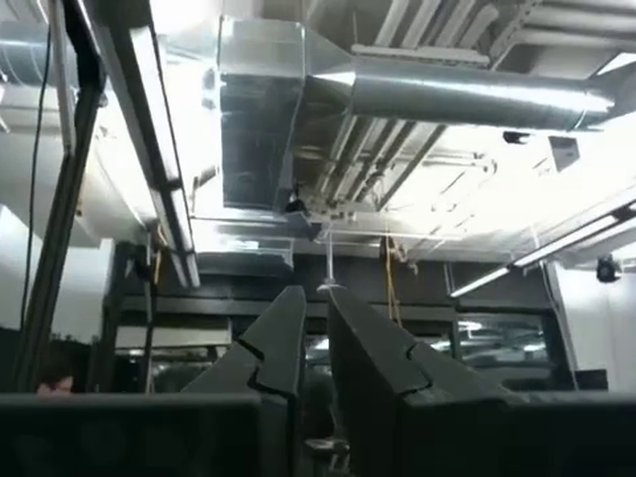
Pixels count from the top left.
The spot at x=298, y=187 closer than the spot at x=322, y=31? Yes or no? no
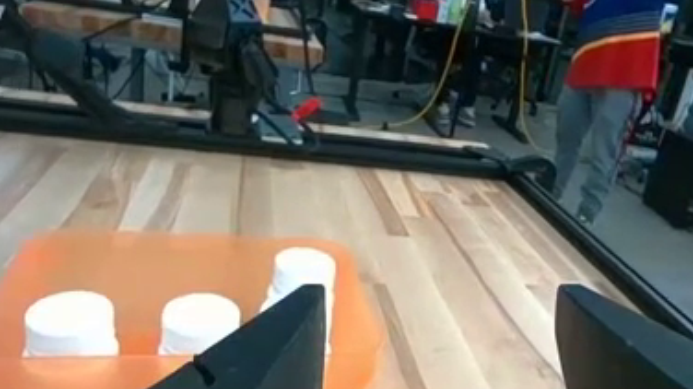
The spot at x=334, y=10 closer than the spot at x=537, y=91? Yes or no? yes
